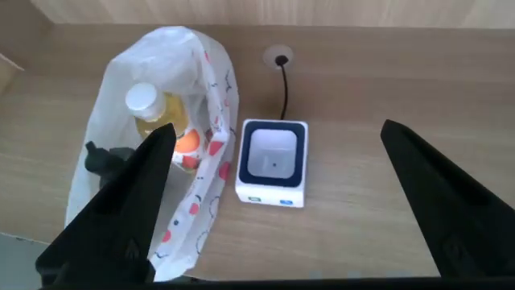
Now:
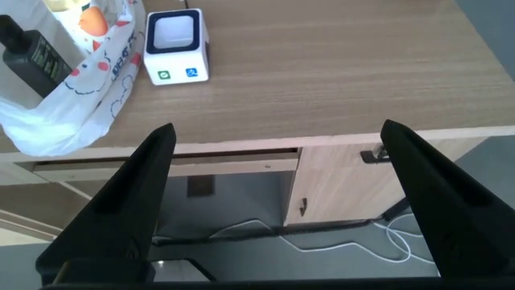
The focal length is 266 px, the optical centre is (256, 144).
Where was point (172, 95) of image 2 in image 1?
[260, 217]
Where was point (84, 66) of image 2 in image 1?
[176, 223]
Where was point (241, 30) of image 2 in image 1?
[347, 127]
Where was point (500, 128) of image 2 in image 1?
out of view
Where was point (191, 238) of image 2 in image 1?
hidden
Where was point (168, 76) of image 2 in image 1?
[259, 200]
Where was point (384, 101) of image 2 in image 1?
out of view
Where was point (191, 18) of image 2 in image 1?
[293, 135]
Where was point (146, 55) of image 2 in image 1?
[238, 182]
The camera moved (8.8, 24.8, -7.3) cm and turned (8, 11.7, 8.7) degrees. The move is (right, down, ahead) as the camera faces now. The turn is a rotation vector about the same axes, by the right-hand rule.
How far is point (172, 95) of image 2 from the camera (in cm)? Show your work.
Match in image 1: (260, 217)
Lens distortion: small
Without the rotation = (260, 217) rotated by (-8, -11.7, -8.7) degrees = (219, 263)
Disparity in y = 263 - 95 = 168 px
Pixels from centre = 263 - 144 = 119 px
Depth = (focal length · move down - pixels from centre · move ahead) / disparity = (266 · 24.8 - 119 · (-7.3)) / 168 = (6596.8 - (-868.7)) / 168 = 7465.5 / 168 = 44.4 cm
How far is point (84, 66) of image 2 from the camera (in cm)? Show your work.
Match in image 1: (176, 223)
Lens distortion: small
Without the rotation = (176, 223) rotated by (-8, -11.7, -8.7) degrees = (123, 292)
Disparity in y = 292 - 66 = 226 px
Pixels from centre = 292 - 144 = 148 px
Depth = (focal length · move down - pixels from centre · move ahead) / disparity = (266 · 24.8 - 148 · (-7.3)) / 226 = (6596.8 - (-1080.4)) / 226 = 7677.2 / 226 = 34.0 cm
